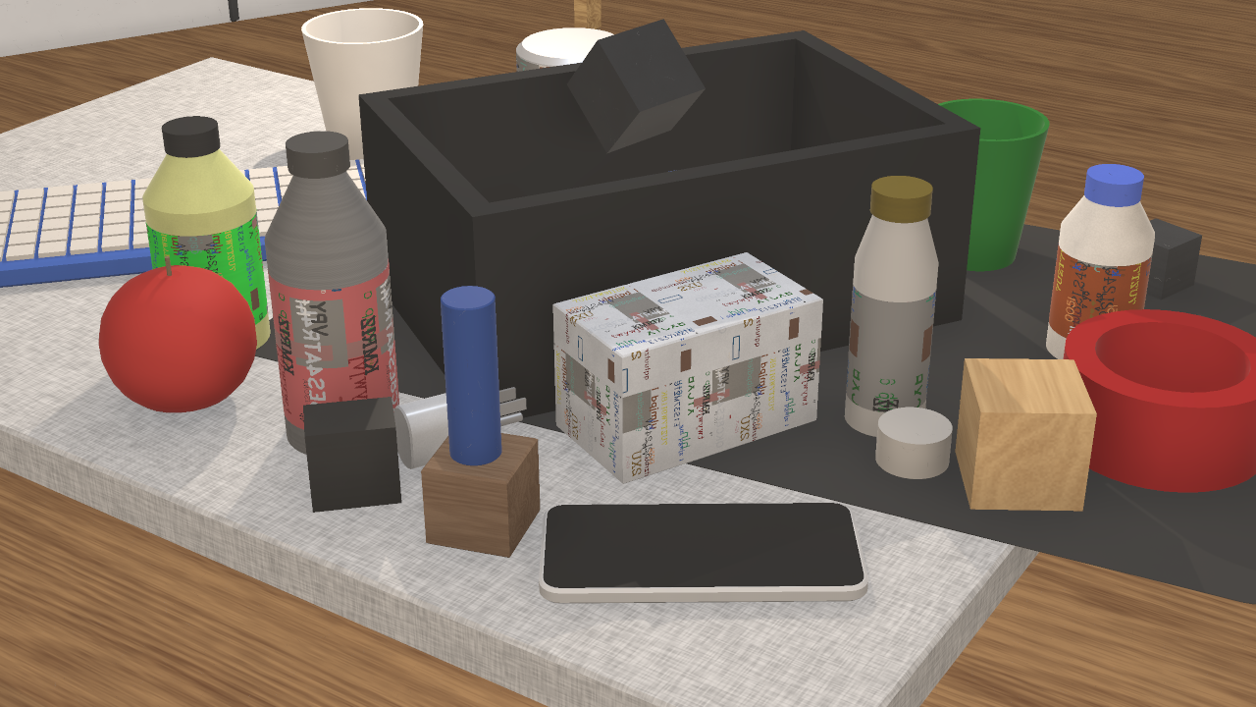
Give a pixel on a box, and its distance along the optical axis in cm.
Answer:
(686, 364), 83.7 cm

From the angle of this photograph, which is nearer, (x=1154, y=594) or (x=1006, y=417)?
(x=1006, y=417)

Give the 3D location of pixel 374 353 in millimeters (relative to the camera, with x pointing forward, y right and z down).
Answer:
(854, -127, 0)

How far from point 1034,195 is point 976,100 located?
76.64 inches

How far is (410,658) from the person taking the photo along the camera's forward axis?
1.831 metres

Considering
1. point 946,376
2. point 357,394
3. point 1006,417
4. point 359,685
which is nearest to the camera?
point 1006,417

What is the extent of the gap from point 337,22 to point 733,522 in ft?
1.999

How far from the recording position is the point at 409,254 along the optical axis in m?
0.967

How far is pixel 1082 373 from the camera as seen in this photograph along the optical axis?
33.35 inches

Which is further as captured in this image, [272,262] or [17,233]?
[17,233]

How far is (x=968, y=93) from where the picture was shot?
343.0 centimetres

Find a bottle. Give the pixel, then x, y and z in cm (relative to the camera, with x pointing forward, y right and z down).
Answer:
[892, 304], at (85.1, 13.2, -2.4)

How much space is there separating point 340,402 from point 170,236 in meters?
0.169

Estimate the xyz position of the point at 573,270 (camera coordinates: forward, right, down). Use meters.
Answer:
(0.880, -0.028, -0.043)

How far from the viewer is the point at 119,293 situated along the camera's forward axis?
0.889m

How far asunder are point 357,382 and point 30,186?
1.525 feet

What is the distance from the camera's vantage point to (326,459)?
81.5 centimetres

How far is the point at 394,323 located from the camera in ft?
3.297

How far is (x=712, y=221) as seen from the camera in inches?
35.53
